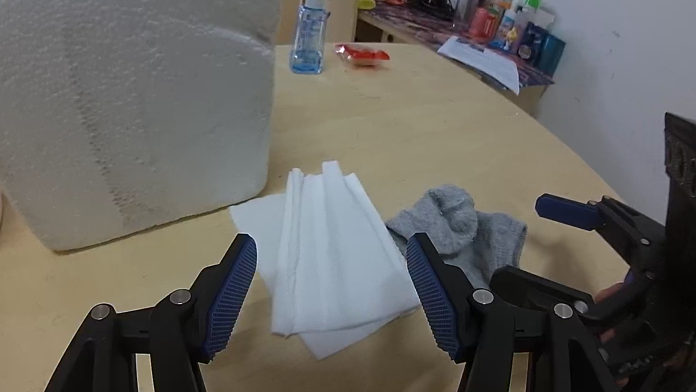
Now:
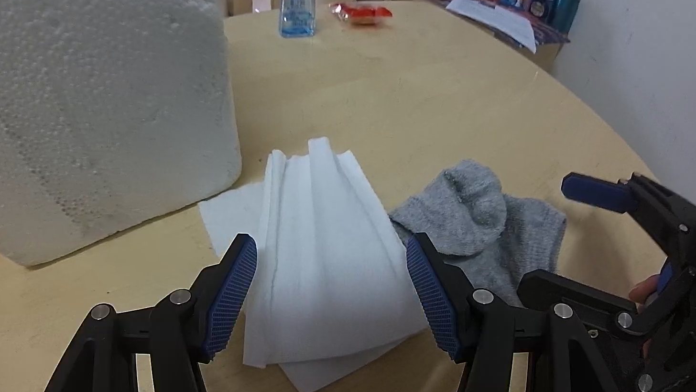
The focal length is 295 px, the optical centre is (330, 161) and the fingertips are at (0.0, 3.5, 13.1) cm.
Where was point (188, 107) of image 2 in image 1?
[239, 127]
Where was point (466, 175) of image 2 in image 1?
[446, 194]
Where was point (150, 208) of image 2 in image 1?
[189, 207]
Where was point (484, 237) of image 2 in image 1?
[460, 241]
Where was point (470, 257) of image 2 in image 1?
[449, 256]
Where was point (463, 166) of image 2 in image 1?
[444, 187]
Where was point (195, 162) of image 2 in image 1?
[235, 171]
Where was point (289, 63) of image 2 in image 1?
[299, 96]
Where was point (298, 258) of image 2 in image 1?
[315, 253]
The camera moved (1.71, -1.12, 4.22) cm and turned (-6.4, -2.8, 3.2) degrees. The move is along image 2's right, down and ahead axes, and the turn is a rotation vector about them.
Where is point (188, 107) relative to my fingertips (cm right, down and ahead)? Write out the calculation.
Same point in image 1: (239, 127)
Lens distortion: too large to triangulate
Estimated depth ≈ 11.5 cm
Right of the camera ≈ -6.1 cm
Down from the camera ≈ -2.3 cm
From the fingertips = (right, down, depth) - fingertips = (-6.1, -2.3, 11.5) - (0.0, 3.5, 13.1) = (-6.1, -5.8, -1.6) cm
Between the fingers? no
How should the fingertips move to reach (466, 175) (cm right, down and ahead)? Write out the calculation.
Same point in image 1: (446, 194)
Lens distortion: small
Without the rotation = (446, 194) rotated by (6.4, 2.8, -3.2) degrees = (463, 154)
Disparity in y = 154 - 175 = -21 px
Pixels from centre = 154 - 161 = -7 px
Depth = (focal length * move down - pixels from centre * move ahead) / disparity = (295 * (-1.12) - (-7) * 4.22) / (-21) = (-330.4 - (-29.54)) / (-21) = -300.86 / (-21) = 14.3 cm
Right of the camera ≈ 7.1 cm
Down from the camera ≈ 0.7 cm
From the fingertips = (right, down, depth) - fingertips = (7.1, 0.7, 14.3) - (0.0, 3.5, 13.1) = (7.1, -2.8, 1.2) cm
Between the fingers? no
